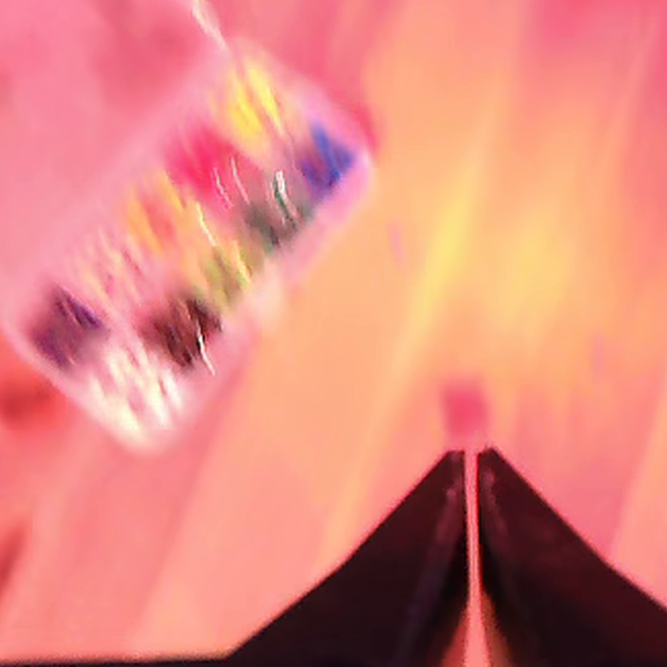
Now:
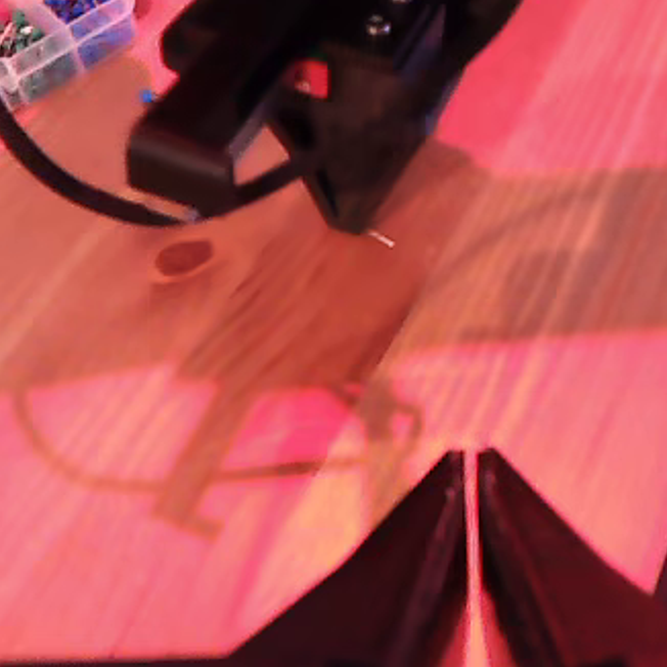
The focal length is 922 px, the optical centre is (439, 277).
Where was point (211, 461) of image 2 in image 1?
hidden
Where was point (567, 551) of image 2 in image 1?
on the gripper
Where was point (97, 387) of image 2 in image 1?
hidden
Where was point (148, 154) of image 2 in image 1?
moved
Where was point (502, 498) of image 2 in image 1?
on the gripper
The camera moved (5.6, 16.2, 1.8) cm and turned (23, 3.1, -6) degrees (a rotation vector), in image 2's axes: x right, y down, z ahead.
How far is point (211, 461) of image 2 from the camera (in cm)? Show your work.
In image 1: hidden, so can't triangulate
Depth by eye ≈ 23.1 cm
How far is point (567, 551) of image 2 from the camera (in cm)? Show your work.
In image 1: it moves with the camera, so can't triangulate
Depth by eye ≈ 9.9 cm
